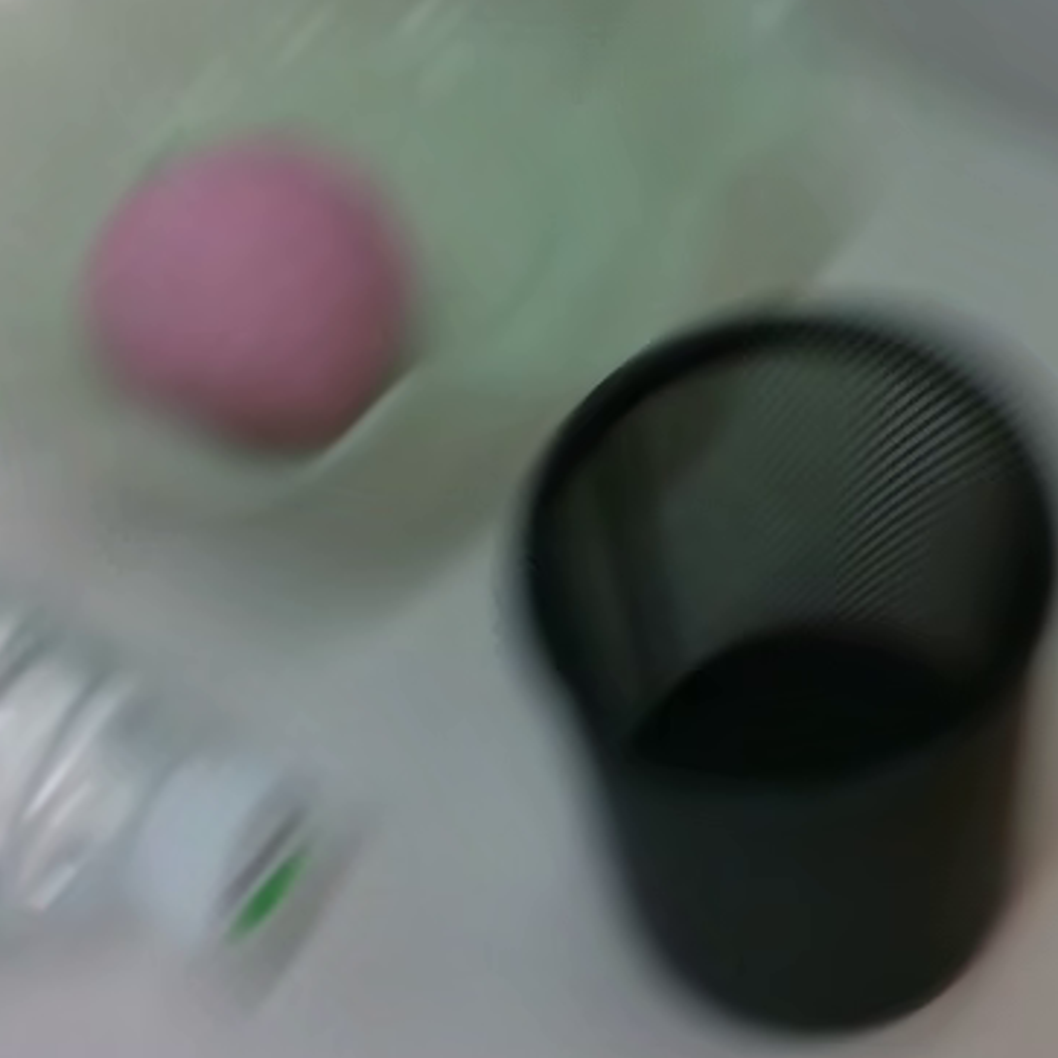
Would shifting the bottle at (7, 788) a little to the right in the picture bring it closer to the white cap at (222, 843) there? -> yes
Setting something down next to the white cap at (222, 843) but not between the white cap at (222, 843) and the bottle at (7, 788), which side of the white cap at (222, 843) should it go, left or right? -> right
